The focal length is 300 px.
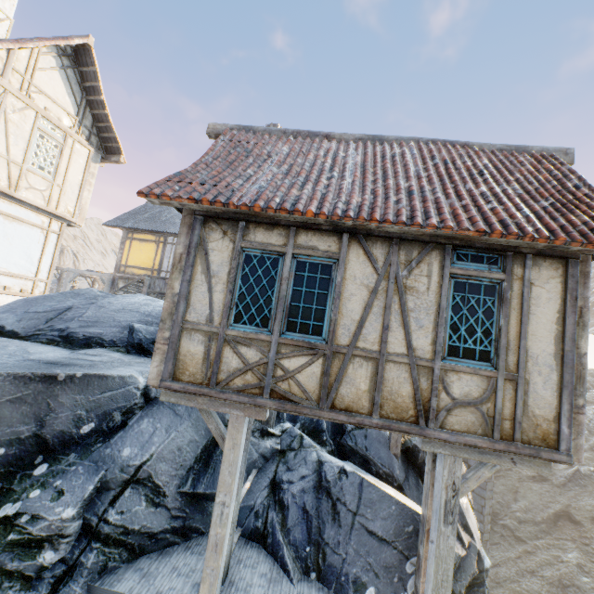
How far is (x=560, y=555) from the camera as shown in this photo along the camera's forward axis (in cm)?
1442

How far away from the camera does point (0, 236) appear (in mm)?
9141

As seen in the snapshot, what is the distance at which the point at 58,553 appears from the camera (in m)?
4.49

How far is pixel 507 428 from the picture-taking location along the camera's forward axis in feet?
13.8

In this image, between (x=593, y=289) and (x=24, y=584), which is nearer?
(x=24, y=584)

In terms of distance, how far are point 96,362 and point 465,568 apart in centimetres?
971

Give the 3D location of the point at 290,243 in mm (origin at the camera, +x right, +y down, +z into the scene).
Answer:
(-98, -863, 4805)

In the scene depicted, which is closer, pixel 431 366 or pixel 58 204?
pixel 431 366

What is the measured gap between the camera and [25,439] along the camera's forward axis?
4625 mm

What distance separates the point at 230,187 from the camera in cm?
494

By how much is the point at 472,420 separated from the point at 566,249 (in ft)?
9.14

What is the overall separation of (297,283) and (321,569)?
514 centimetres

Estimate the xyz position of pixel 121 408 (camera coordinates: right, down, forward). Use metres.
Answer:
(-3.22, 2.05, 5.43)

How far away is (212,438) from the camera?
6.21 m

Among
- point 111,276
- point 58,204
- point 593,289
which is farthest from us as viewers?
point 593,289

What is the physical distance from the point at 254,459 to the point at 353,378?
410 cm

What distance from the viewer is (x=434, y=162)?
20.0ft

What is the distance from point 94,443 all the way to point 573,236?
26.6ft

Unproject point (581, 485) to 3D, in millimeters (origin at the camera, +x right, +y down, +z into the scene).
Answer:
(17001, 11288, 17750)

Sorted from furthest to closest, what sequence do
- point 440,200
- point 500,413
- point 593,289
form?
point 593,289 > point 440,200 > point 500,413

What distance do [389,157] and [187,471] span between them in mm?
7579

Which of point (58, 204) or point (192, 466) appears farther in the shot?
point (58, 204)

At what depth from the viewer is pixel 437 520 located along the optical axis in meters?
4.28
